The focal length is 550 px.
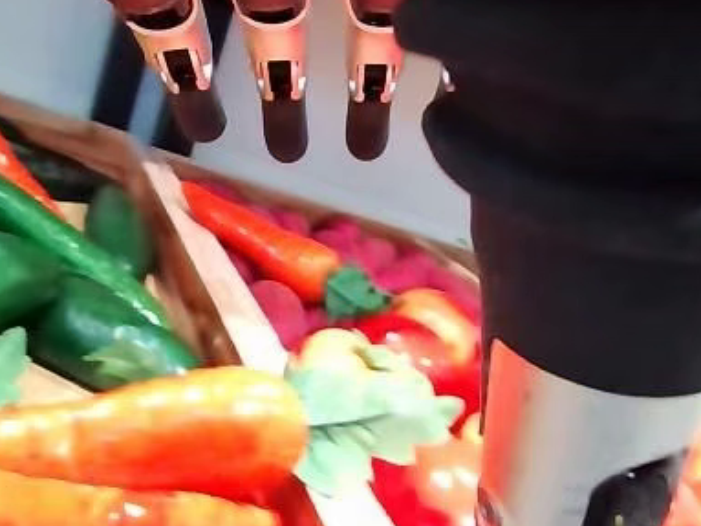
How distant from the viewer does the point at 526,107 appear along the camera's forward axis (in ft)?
0.203

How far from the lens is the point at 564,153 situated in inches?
2.44

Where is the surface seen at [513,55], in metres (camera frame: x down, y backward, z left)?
(-0.021, -0.058, -0.017)

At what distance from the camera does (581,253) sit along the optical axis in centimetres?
6.7

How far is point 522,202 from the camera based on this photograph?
0.066m

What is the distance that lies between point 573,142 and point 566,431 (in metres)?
0.043

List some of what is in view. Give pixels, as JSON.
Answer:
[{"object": "orange carrots", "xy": [72, 431]}]

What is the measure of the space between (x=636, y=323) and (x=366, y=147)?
140 mm

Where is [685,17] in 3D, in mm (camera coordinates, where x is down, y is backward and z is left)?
(-21, -50, -29)

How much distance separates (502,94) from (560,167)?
0.034ft

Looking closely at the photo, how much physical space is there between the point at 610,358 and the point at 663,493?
2.8cm

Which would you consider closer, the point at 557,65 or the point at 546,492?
the point at 557,65

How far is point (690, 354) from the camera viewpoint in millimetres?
72

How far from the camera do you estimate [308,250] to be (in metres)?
0.438

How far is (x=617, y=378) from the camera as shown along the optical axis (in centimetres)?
7.4

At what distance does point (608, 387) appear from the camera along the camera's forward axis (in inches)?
2.99

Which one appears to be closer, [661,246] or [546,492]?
[661,246]

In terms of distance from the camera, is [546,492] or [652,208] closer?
[652,208]
